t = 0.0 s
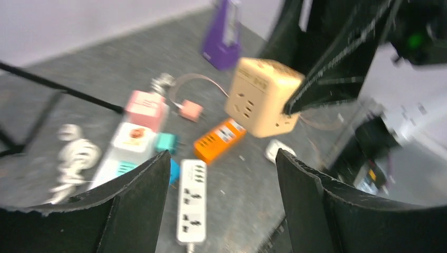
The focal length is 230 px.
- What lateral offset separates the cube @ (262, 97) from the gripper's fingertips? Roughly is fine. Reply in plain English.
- That's 3 centimetres to the right.
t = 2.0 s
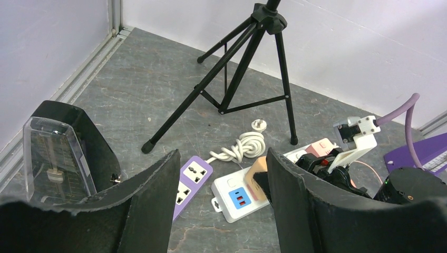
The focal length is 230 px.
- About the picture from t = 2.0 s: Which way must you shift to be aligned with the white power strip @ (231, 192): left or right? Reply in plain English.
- right
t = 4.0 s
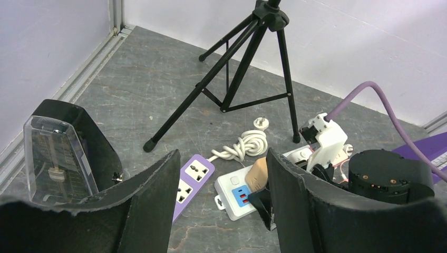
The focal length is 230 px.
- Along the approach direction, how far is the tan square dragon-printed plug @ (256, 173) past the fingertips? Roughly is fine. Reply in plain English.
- The tan square dragon-printed plug @ (256, 173): 11 centimetres.
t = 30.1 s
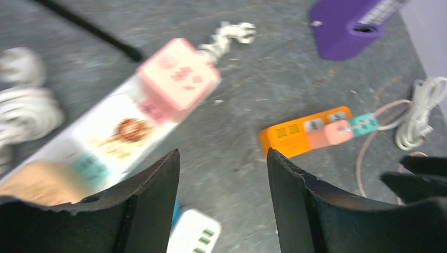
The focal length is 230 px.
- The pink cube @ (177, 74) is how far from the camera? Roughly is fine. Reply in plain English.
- It's about 23 centimetres away.
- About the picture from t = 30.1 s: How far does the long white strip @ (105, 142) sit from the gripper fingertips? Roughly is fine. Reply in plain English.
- roughly 11 centimetres
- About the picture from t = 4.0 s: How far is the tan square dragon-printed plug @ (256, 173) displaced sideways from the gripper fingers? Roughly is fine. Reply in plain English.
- 6 centimetres to the right, roughly.
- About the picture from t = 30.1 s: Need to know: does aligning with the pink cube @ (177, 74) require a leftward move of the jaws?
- yes
